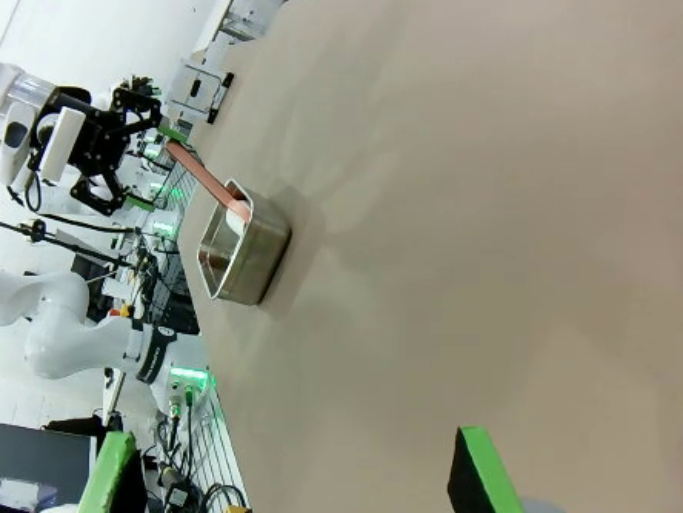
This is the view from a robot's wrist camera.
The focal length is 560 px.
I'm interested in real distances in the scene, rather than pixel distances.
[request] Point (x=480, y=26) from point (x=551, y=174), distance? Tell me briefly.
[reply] The distance separating point (x=480, y=26) and point (x=551, y=174) is roughly 7.6 inches.
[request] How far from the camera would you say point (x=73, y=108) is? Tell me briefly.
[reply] Along the camera's viewing axis, point (x=73, y=108) is 21.6 inches out.
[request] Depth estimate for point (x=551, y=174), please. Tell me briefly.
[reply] The distance from the camera to point (x=551, y=174) is 12.8 inches.
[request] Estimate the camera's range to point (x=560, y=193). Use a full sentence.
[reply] From the viewpoint of this photo, point (x=560, y=193) is 12.4 inches away.
